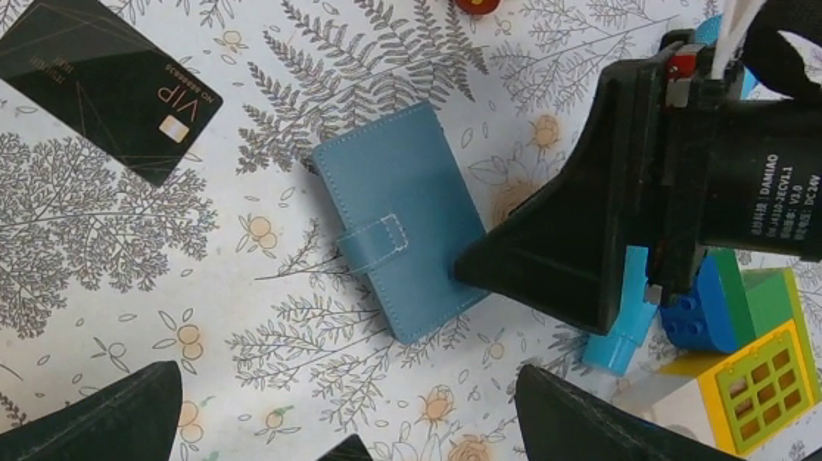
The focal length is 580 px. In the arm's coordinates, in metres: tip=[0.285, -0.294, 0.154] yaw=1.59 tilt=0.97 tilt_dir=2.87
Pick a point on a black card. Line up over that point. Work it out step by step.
Black card: pixel (72, 56)
Where the gripper would land: (238, 355)
Offset right in the picture ≈ -0.075 m
Offset up in the picture ≈ 0.130 m
Picture right, in the arm's axes = (cos(yaw), sin(yaw)) = (cos(1.59), sin(1.59)) = (-0.019, 1.000)
Picture up, in the arm's axes = (-sin(yaw), cos(yaw)) = (-1.000, -0.019)
Move = offset right × picture right + offset up × picture up = -0.075 × (-0.019, 1.000) + 0.130 × (-1.000, -0.019) = (-0.129, -0.077) m
New position = tip + move = (0.285, -0.294) + (-0.129, -0.077) = (0.156, -0.371) m
Distance to move = √((-0.129)² + (-0.077)²) = 0.150 m
Lined up to begin with (within 0.02 m)? 0.150 ≥ 0.02, so no
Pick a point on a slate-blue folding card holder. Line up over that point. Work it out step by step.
Slate-blue folding card holder: pixel (389, 171)
Where the gripper would land: (238, 355)
Offset right in the picture ≈ 0.066 m
Offset up in the picture ≈ 0.088 m
Picture right, in the arm's axes = (cos(yaw), sin(yaw)) = (cos(1.59), sin(1.59)) = (-0.019, 1.000)
Picture up, in the arm's axes = (-sin(yaw), cos(yaw)) = (-1.000, -0.019)
Move = offset right × picture right + offset up × picture up = 0.066 × (-0.019, 1.000) + 0.088 × (-1.000, -0.019) = (-0.089, 0.064) m
New position = tip + move = (0.285, -0.294) + (-0.089, 0.064) = (0.196, -0.230) m
Distance to move = √((-0.089)² + 0.064²) = 0.110 m
Lined up to begin with (within 0.02 m)? 0.110 ≥ 0.02, so no
